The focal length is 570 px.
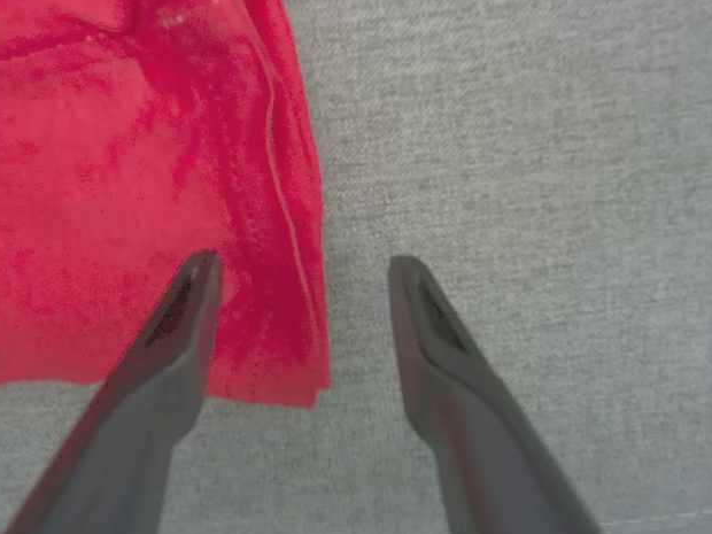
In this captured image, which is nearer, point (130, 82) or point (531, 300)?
point (130, 82)

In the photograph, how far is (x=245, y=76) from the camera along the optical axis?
0.099 metres

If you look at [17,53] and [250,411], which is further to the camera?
[250,411]

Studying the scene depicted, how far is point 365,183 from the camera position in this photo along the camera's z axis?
111mm

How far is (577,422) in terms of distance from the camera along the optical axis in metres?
0.133

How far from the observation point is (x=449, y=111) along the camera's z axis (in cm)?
11.0

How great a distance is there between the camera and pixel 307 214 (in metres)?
0.109

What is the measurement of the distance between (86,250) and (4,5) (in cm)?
4.8

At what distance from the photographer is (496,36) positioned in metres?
0.108

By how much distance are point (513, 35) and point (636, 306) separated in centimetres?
6.1

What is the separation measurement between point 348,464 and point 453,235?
57 millimetres

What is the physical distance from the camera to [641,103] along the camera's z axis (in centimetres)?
11.4

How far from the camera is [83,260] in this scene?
10.4 cm

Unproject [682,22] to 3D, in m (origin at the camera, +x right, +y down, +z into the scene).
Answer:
(0.062, -0.047, 0.111)

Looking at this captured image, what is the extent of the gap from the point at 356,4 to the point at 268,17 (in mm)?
17

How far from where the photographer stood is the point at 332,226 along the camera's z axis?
0.113m

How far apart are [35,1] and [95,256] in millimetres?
49

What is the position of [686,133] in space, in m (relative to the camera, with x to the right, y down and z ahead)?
(0.064, -0.026, 0.117)

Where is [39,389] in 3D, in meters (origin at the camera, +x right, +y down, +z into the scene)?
(-0.070, 0.028, 0.119)

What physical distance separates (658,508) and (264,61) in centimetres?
13.3
